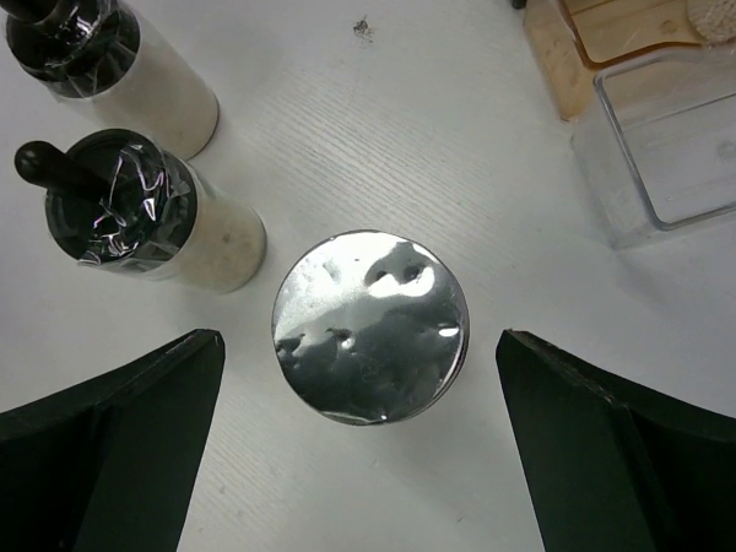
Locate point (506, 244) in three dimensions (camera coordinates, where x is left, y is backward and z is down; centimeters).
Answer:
(-8.0, -28.1, -1.8)

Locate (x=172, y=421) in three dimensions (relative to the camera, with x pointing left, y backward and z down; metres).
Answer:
(0.046, -0.112, 0.034)

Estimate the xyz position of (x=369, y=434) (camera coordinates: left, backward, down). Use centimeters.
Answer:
(-0.1, -27.7, 9.1)

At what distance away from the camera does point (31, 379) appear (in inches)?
12.48

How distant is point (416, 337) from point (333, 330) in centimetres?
2.4

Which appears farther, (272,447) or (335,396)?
(272,447)

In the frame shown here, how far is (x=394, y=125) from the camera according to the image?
30.3 centimetres

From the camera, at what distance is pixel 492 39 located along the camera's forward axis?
0.301 m

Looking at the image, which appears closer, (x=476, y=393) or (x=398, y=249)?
(x=398, y=249)

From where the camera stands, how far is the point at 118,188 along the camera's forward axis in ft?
0.655

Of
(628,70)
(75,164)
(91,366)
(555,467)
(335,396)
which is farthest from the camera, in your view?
(91,366)

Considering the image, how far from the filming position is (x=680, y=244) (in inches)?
10.48

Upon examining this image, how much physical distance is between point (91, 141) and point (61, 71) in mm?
45

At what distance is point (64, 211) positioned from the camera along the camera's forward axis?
203 mm

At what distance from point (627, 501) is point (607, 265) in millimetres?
218

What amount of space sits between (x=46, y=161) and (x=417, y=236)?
19.0 cm

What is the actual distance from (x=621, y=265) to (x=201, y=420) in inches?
9.29

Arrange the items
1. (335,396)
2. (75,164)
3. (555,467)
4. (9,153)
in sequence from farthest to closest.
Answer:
(9,153) > (75,164) > (335,396) > (555,467)

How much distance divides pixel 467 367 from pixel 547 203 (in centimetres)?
10.5

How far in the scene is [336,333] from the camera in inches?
5.45

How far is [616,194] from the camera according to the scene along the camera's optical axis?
0.792 ft

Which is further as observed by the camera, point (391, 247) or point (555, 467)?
point (391, 247)

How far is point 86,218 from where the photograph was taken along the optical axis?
200mm
